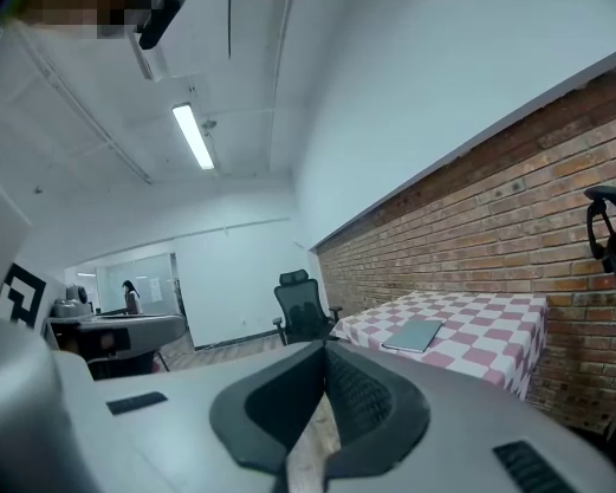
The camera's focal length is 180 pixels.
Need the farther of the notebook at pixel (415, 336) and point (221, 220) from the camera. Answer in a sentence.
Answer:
Of the notebook at pixel (415, 336) and point (221, 220), the more distant from the viewpoint is point (221, 220).
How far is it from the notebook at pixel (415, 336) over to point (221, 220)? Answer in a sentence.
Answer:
The segment joining the notebook at pixel (415, 336) and point (221, 220) has a length of 353 cm.
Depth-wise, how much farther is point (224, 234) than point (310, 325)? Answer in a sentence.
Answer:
Relative to the camera, point (224, 234) is deeper than point (310, 325) by 139 cm.
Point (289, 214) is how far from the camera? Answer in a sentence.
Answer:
Point (289, 214) has a depth from the camera of 356 cm.
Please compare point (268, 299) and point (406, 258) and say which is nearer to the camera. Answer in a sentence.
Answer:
Out of point (268, 299) and point (406, 258), closest to the camera is point (406, 258).
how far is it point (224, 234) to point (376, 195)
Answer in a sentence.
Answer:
distance from point (224, 234) to point (376, 195) is roughly 293 cm
